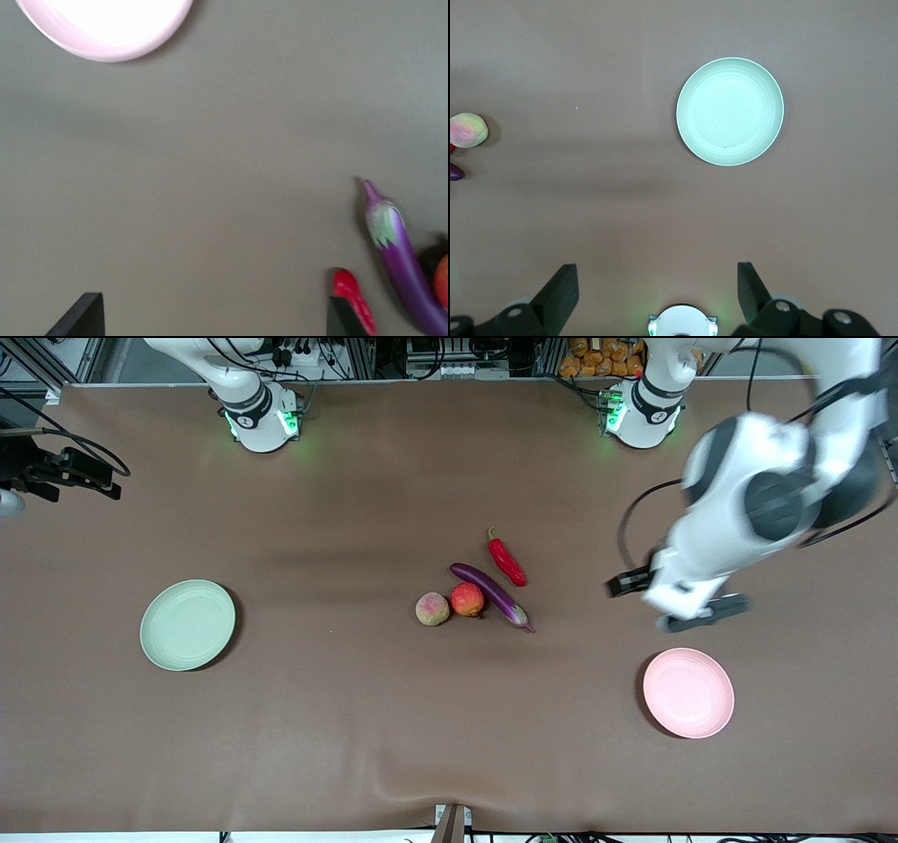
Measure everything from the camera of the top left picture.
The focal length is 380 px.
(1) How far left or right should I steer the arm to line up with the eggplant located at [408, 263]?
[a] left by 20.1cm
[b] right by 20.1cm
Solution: [b] right by 20.1cm
